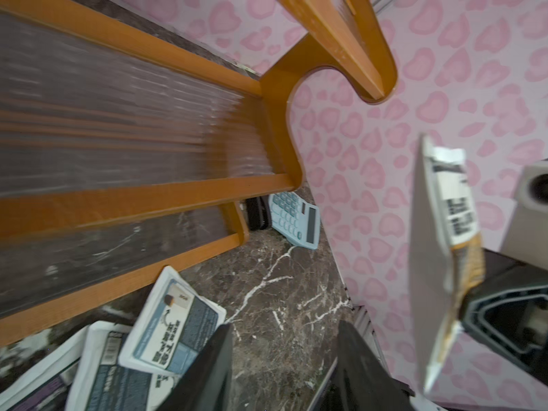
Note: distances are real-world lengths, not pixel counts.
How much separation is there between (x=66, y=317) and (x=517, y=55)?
852mm

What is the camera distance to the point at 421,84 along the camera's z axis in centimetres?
56.7

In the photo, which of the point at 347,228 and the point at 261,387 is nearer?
the point at 261,387

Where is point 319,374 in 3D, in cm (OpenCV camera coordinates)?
(9.2, 31.9, 46.0)

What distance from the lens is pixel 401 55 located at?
1.922 ft

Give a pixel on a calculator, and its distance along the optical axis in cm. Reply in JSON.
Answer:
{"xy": [295, 218], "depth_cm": 51.9}

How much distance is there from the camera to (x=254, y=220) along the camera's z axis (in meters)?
0.43

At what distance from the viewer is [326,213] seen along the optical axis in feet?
2.47

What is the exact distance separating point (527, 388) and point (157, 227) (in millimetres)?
886

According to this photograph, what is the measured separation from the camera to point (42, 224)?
11.6 cm

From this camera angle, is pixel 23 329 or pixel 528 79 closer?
pixel 23 329

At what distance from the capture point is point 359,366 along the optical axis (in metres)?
0.07

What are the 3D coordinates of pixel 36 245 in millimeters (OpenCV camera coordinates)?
(-221, 35, 228)

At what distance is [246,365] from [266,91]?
36.8cm

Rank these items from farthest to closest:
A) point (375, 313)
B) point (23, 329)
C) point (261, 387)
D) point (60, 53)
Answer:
point (375, 313) > point (261, 387) > point (23, 329) > point (60, 53)

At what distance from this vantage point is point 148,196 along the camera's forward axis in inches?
6.19

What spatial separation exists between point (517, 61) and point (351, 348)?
0.72 m

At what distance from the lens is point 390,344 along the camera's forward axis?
0.68 m
